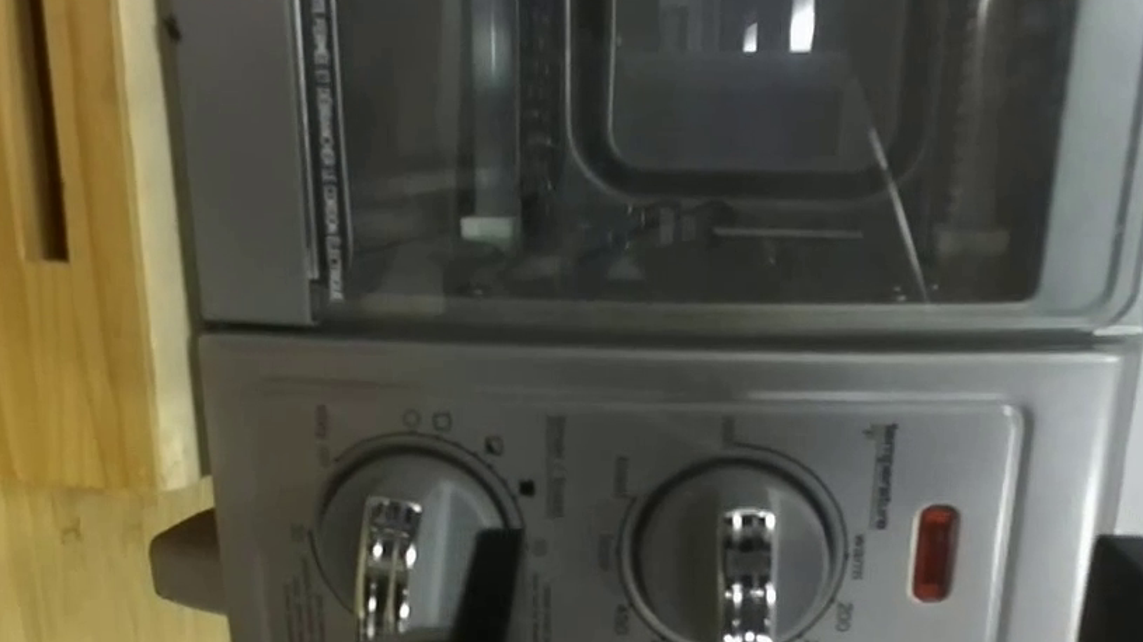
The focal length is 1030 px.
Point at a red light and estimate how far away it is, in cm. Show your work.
Pixel: (937, 524)
Endpoints: (930, 602), (939, 504)
Span in the image = √((939 − 930)² + (602 − 504)²) = 98 px
True span ≈ 2.1 cm
Distance = focal length × true span ÷ span in the image = 1030 × 2.1 ÷ 98 = 22.1 cm
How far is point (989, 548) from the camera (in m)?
0.205
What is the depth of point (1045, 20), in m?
0.188
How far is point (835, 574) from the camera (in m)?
0.205
